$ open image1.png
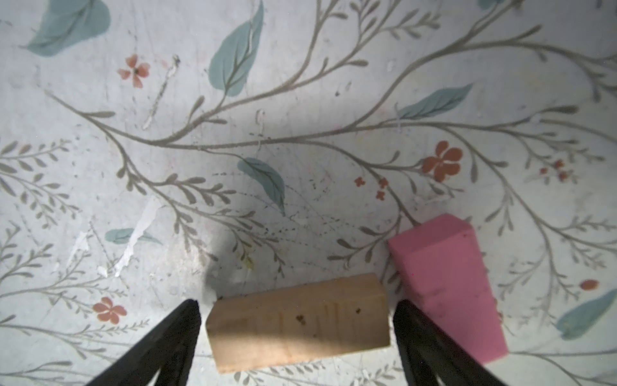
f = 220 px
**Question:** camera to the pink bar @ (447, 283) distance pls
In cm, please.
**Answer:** 8.5

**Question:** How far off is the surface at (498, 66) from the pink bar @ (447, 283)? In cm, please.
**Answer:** 8.0

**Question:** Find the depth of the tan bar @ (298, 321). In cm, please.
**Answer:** 8.8

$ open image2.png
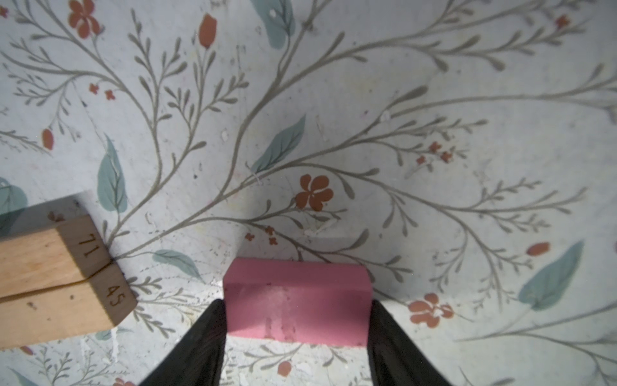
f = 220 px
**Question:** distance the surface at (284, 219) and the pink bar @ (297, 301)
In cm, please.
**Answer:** 3.1

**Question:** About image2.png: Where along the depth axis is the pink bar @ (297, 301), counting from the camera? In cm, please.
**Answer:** 8.7

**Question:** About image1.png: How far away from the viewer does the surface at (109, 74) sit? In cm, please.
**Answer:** 8.2

